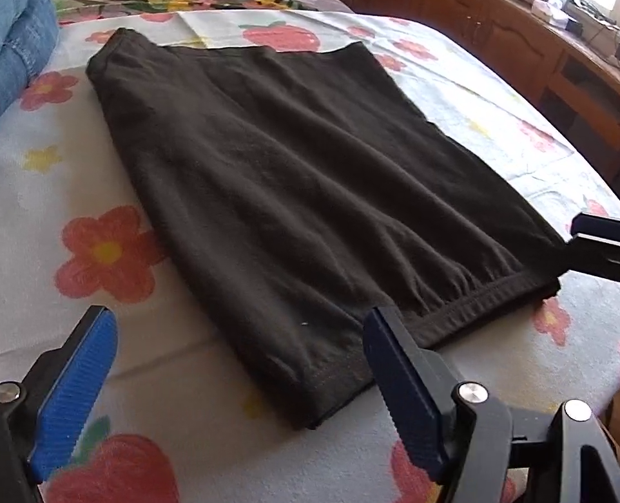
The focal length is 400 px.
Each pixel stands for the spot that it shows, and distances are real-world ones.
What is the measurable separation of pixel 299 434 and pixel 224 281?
70 mm

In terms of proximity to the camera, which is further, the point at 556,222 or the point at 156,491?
the point at 556,222

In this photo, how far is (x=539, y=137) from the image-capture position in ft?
1.154

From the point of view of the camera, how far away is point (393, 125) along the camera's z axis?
0.266 meters

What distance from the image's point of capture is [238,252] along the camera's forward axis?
0.175m

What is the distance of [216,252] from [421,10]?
6.115 feet

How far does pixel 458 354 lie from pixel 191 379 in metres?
0.124

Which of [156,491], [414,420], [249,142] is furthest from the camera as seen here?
[249,142]

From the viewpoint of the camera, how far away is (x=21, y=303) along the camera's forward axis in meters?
0.143

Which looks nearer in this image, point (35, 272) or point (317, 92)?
point (35, 272)

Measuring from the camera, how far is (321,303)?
0.549 feet

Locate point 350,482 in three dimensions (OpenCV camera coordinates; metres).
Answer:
(0.019, 0.088, 0.136)

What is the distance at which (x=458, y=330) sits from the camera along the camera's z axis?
0.602ft

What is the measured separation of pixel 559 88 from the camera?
1.157 metres

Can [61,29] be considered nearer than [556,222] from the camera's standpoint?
No

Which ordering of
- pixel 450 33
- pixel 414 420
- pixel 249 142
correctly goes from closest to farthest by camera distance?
1. pixel 414 420
2. pixel 249 142
3. pixel 450 33

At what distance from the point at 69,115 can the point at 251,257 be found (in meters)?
0.173

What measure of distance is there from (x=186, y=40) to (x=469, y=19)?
152.0cm

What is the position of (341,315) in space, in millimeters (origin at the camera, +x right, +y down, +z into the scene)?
(13, 26, 165)

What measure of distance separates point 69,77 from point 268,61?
0.162 meters

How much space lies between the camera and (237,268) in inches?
6.69

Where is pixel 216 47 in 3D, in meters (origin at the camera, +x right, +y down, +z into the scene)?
(-0.076, -0.177, 0.309)

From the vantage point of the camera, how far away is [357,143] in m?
0.228
